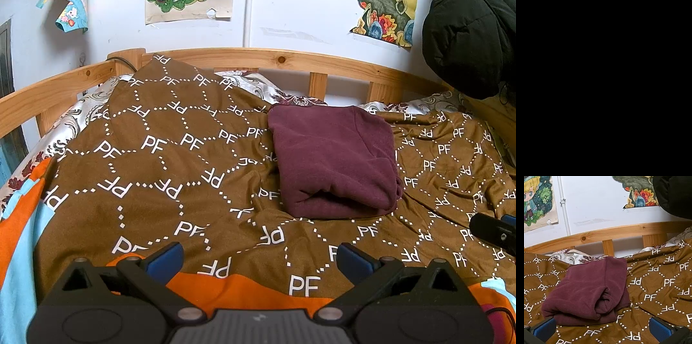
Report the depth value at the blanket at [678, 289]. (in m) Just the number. 0.350
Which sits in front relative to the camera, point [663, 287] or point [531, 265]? point [663, 287]
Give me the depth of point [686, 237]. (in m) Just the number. 0.509
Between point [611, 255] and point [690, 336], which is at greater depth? point [611, 255]
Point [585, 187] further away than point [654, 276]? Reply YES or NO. YES
